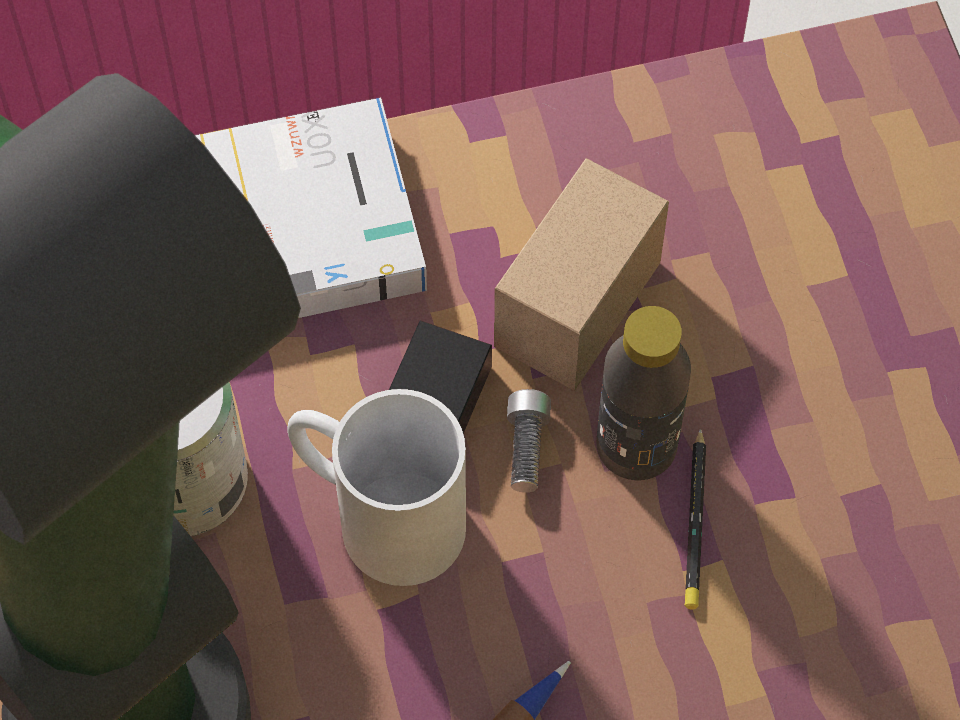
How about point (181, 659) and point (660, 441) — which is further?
point (660, 441)

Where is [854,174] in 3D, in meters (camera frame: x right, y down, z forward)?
(0.229, -0.113, 1.458)

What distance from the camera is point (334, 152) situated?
143.1 cm

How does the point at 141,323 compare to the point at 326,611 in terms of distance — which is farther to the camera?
the point at 326,611

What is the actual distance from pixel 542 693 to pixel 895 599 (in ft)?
0.681

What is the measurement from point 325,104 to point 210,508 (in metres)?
0.723

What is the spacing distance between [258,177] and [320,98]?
56.0 centimetres

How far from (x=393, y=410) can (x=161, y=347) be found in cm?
59.3

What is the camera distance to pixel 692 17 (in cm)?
200.7

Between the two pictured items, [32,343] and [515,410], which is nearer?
[32,343]

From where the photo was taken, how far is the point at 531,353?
138.2 cm

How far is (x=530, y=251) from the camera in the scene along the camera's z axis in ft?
4.426

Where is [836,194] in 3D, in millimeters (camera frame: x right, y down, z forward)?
(217, -101, 1451)

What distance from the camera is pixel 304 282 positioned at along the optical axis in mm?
1391

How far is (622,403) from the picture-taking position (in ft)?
4.218

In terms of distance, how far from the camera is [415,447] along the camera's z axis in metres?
1.329

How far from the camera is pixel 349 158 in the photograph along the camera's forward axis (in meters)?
1.429

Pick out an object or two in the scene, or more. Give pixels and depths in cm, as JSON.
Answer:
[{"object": "bottle", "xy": [643, 396], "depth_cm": 127.4}, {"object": "mug", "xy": [393, 469], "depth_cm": 135.6}]
